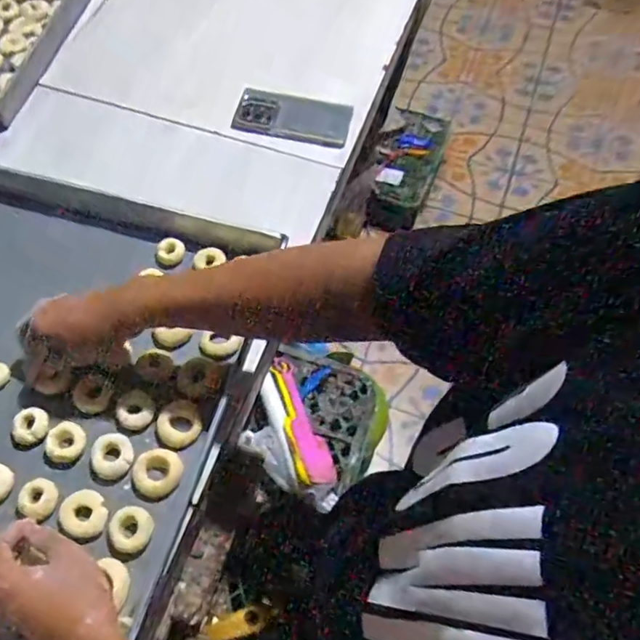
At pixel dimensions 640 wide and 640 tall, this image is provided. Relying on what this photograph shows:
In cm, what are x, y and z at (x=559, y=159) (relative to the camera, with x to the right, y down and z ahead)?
(85.7, -59.1, 232.5)

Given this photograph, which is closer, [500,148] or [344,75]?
[344,75]

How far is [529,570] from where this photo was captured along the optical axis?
0.261m

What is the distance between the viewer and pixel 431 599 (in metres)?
0.312

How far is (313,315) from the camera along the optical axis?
46.7 centimetres

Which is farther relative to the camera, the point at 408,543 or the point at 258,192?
the point at 258,192

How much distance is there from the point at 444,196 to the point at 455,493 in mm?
1863

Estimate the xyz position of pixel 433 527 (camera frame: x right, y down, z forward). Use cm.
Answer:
(6.3, 12.2, 33.5)

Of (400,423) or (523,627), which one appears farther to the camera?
(400,423)

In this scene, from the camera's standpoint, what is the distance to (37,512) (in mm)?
480

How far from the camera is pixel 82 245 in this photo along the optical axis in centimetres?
68.1

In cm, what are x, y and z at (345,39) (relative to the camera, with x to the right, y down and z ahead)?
(4.5, -66.6, 139.5)

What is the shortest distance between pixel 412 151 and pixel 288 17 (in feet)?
2.641

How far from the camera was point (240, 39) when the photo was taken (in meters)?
1.378

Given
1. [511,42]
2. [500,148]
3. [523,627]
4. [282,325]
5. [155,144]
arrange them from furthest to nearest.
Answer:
[511,42]
[500,148]
[155,144]
[282,325]
[523,627]

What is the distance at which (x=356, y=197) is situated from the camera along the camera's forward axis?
188.5cm

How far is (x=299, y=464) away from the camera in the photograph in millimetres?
696

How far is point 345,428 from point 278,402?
0.328 feet

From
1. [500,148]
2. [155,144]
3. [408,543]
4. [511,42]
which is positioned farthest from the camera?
[511,42]

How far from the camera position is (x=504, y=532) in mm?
282

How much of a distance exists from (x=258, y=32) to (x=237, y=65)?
11.6cm

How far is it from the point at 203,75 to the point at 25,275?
0.994 meters

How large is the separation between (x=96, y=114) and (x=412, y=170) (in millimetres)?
1367
